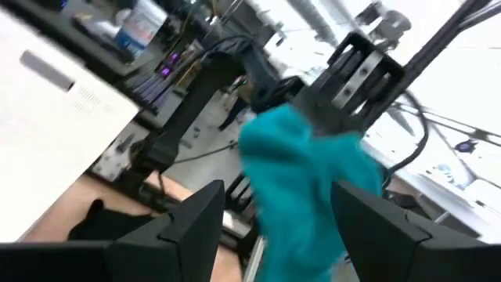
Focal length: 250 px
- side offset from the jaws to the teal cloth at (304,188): Right: 0.016 m
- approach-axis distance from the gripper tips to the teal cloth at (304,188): 0.017 m
